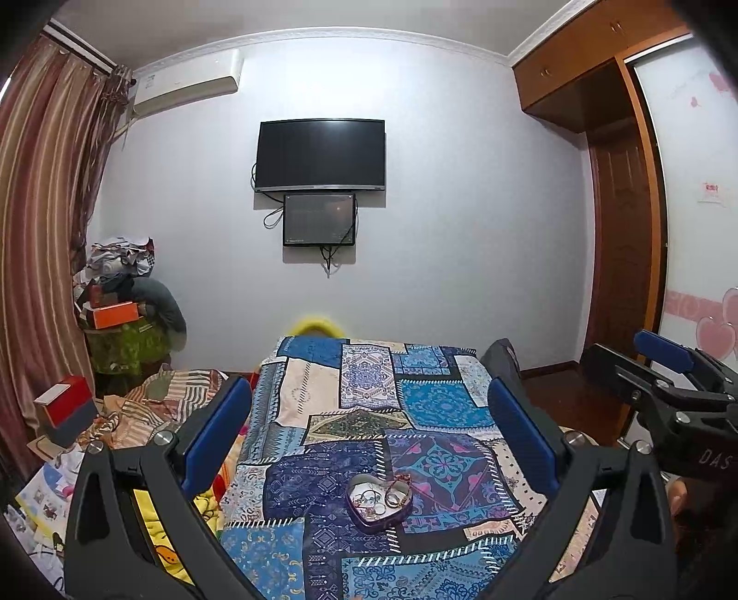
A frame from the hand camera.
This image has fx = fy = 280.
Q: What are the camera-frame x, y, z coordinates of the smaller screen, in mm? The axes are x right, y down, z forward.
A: [-270, -413, 1472]
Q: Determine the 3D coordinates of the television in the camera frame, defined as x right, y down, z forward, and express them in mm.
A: [-270, -792, 1414]
